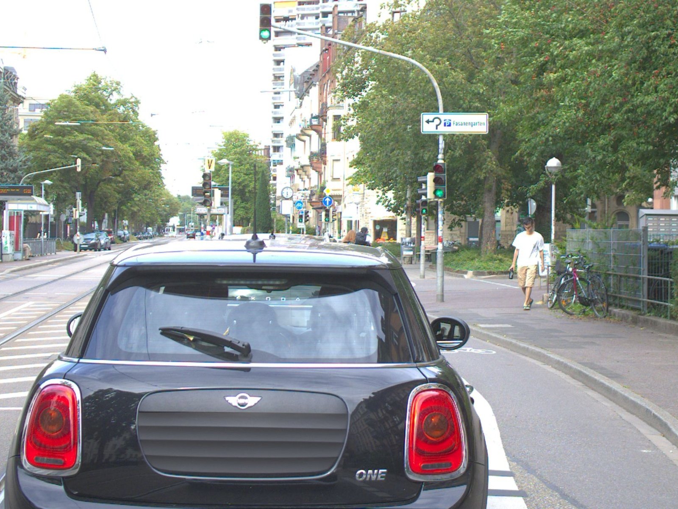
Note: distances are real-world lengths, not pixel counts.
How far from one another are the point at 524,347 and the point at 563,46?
13.3 feet

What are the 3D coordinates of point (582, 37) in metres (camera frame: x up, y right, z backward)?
(2.98, 3.37, -20.12)

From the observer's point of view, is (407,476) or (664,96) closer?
(407,476)

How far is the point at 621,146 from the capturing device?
60.6 feet

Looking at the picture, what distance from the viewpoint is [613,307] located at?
2451cm

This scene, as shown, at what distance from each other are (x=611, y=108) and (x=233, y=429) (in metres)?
15.6

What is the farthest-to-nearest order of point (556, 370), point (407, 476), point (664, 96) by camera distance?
point (664, 96)
point (556, 370)
point (407, 476)

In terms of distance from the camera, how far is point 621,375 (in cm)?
1481

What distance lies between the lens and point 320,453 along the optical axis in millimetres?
4588

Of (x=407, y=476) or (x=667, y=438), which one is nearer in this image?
(x=407, y=476)

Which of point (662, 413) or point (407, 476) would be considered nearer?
point (407, 476)

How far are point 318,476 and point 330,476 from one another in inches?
1.9

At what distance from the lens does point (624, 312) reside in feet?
78.8

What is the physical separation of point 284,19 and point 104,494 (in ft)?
92.2

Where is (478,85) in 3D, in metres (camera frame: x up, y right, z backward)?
(6.00, 4.99, -52.05)

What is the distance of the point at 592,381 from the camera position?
49.7ft

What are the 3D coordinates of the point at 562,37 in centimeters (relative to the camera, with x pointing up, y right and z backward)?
(288, 300, -1950)

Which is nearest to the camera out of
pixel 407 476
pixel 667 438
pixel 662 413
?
pixel 407 476

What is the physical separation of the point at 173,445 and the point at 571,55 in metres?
15.5

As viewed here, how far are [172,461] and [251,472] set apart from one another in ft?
0.83

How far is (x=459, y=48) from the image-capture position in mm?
54024

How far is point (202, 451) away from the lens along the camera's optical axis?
4.70 metres

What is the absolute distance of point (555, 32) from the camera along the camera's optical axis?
1971cm
